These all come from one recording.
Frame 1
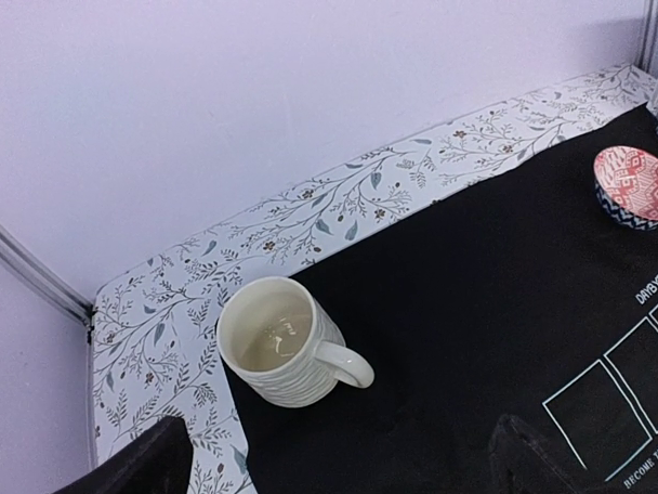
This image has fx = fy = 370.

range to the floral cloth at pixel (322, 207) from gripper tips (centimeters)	39.7
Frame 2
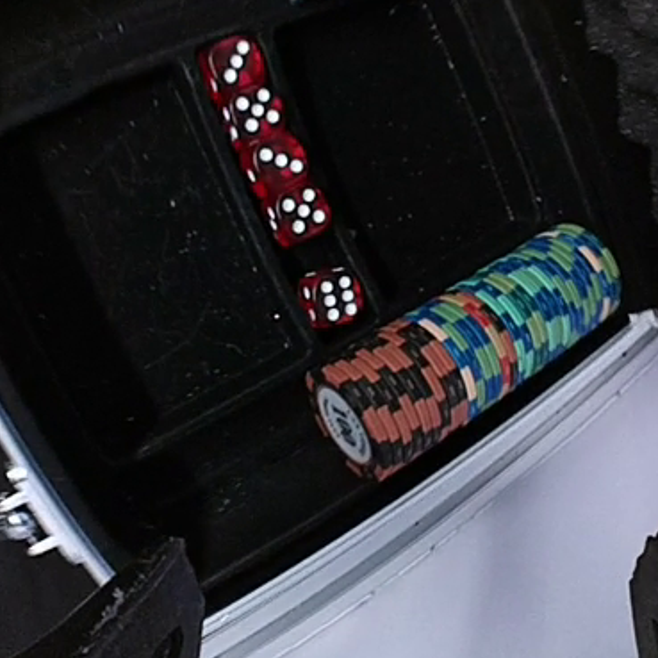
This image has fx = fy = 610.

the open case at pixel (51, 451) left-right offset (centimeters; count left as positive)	+8.9
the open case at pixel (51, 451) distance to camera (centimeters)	12.5
